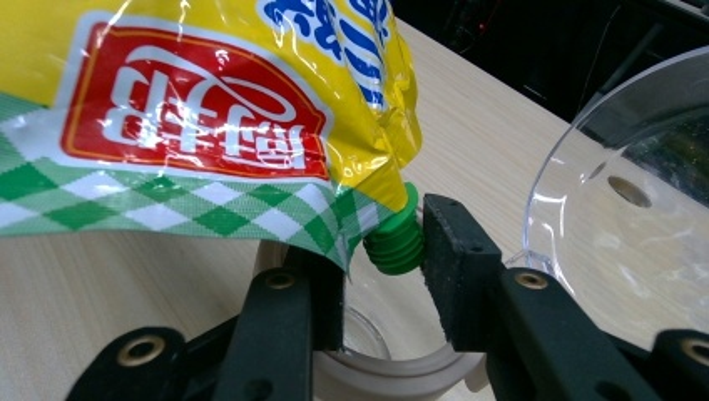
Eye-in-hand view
Which would the camera see as farther away: point (581, 27) or point (333, 324)?
point (581, 27)
Which would the camera see as farther away: point (330, 182) or the green spout @ (397, 243)?
green spout @ (397, 243)
Which would the camera see as farther away: point (293, 274) or point (599, 192)?
point (599, 192)
Which would the camera see as farther away: point (423, 65) or point (365, 274)?
point (423, 65)
In the actual world, point (581, 27) is how far from the green spout @ (397, 243), in m? Digits only.
1.975
How far apart, point to point, are point (330, 182) and point (599, 192), in m? Digits only.
0.108
